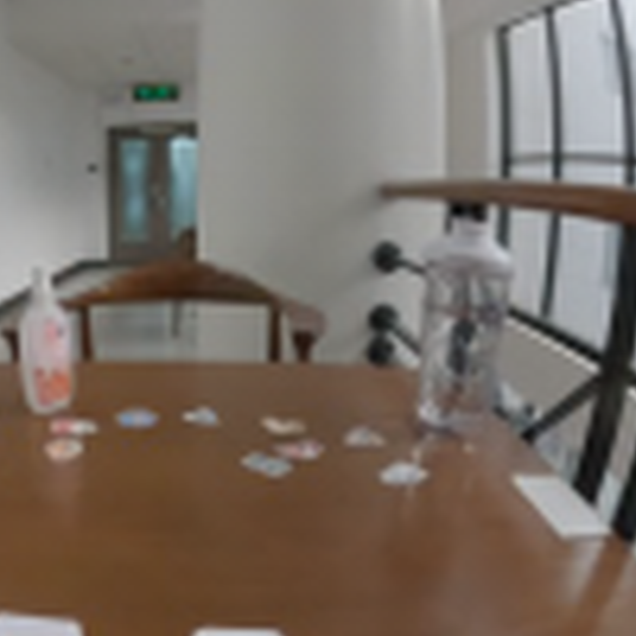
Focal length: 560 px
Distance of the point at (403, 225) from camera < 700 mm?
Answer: no
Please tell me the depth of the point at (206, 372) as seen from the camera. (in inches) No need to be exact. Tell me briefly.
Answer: The distance between the lens and the point at (206, 372) is 26 in.
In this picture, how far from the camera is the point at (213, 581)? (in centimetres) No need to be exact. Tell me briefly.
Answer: The point at (213, 581) appears at a camera distance of 29 cm.
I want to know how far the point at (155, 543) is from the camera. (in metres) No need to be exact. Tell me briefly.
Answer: The point at (155, 543) has a depth from the camera of 0.32 m.
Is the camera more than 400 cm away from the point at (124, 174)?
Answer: yes
